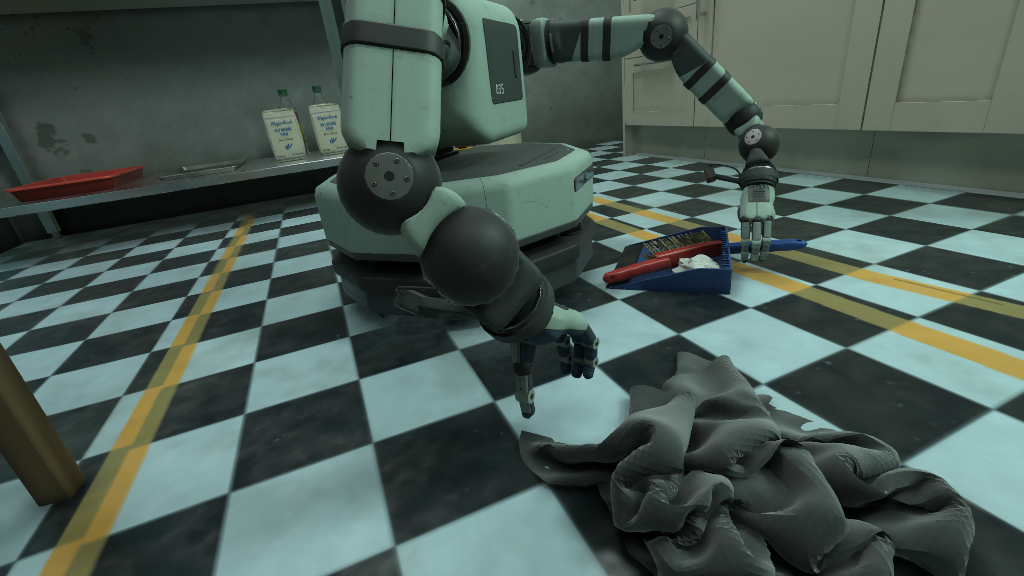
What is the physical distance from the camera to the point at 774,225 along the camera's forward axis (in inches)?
42.57

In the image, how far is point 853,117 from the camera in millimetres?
1290

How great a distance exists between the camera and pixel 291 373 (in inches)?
27.57

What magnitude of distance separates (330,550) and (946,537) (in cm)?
48.5

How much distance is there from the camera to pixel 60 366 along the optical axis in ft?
2.661

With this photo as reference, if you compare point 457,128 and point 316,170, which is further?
point 316,170

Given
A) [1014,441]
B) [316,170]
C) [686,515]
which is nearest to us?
[686,515]

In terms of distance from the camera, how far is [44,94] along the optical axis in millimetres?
1818

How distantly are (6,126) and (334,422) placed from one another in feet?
7.378

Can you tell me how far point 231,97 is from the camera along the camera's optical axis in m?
2.058

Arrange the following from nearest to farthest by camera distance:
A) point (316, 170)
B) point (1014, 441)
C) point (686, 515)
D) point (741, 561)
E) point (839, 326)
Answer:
point (741, 561) → point (686, 515) → point (1014, 441) → point (839, 326) → point (316, 170)

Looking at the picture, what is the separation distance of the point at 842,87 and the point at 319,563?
5.369ft

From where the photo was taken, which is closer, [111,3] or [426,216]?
[426,216]

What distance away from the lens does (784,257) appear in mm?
900

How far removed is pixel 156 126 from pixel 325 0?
1.768 meters

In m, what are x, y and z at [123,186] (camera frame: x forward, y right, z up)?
(1.656, -1.405, 0.367)

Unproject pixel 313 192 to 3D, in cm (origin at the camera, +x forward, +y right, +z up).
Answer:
(231.5, -100.4, 48.3)

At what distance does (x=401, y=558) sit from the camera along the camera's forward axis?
39.4cm

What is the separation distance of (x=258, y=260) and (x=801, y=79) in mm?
1703

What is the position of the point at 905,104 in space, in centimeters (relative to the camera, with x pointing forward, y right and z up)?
(117.2, 100.8, 47.0)

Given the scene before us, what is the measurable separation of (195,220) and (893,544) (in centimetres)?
237.3

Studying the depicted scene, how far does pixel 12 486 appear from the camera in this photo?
0.534 m
